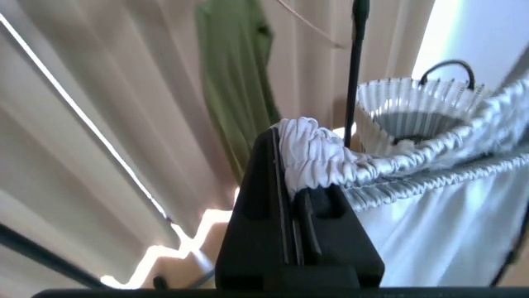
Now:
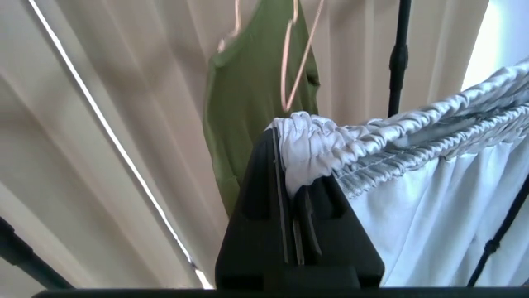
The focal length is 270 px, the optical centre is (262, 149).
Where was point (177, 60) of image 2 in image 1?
[129, 12]
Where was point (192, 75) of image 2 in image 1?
[148, 29]
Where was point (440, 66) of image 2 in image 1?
[405, 16]
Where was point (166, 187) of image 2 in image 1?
[133, 148]
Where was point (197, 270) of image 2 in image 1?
[172, 223]
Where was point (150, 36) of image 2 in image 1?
out of view
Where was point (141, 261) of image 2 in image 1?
[117, 221]
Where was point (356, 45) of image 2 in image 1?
out of view
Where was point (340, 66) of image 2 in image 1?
[306, 17]
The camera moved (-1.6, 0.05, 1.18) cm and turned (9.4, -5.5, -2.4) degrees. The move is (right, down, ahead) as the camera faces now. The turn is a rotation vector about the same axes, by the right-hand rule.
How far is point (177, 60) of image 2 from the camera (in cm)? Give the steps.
Match in image 1: (129, 12)
Lens distortion: small
Without the rotation = (129, 12) rotated by (-9.4, 5.5, 2.4) degrees = (172, 64)
Parallax in x = 172 − 177 = -5 px, too small to triangulate
Estimated depth ≈ 53.9 cm
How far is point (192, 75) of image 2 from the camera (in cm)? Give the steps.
Match in image 1: (148, 29)
Lens distortion: small
Without the rotation = (148, 29) rotated by (-9.4, 5.5, 2.4) degrees = (187, 78)
Parallax in x = 187 − 192 = -5 px, too small to triangulate
Estimated depth ≈ 57.2 cm
